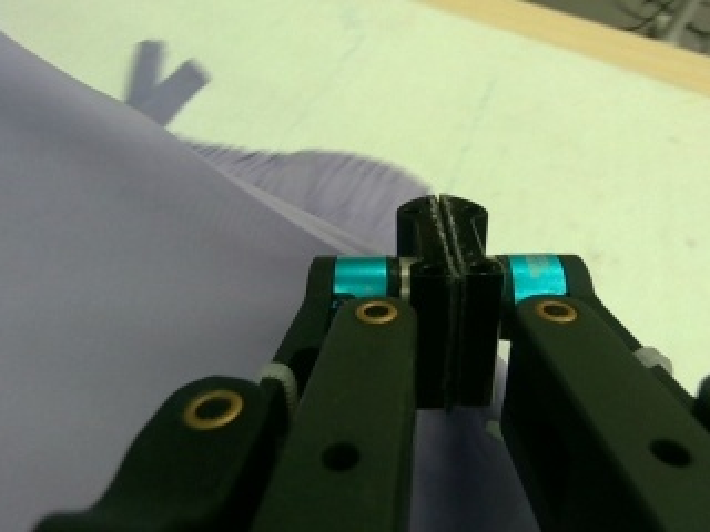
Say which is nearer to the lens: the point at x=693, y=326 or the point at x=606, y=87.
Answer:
point at x=693, y=326
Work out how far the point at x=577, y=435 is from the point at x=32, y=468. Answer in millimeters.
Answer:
139
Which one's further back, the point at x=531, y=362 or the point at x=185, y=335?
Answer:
point at x=185, y=335
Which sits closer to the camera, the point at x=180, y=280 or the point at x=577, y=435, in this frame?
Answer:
point at x=577, y=435
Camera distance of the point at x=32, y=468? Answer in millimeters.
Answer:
133
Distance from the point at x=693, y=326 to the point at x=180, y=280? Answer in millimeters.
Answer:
178
